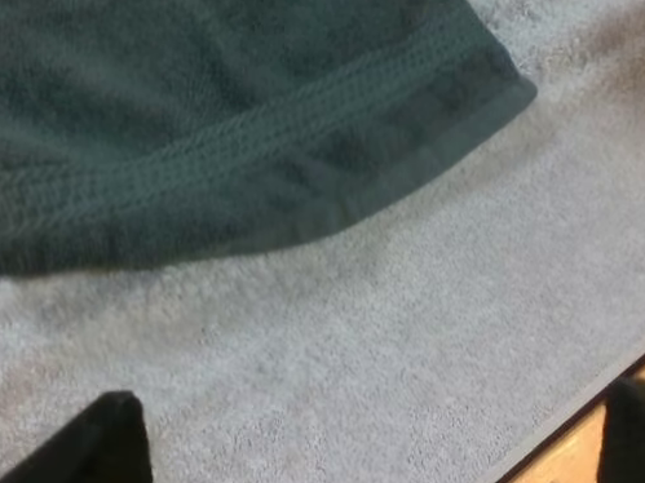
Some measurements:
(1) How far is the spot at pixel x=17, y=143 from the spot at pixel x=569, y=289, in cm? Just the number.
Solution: 27.2
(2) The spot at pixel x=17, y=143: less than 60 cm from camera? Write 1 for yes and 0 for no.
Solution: 1
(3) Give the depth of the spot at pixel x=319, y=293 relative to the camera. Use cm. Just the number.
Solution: 35.4
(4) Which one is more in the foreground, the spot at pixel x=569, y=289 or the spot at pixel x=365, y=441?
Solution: spot at pixel x=365, y=441
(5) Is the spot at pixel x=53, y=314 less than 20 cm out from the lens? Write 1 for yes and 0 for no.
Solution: 0
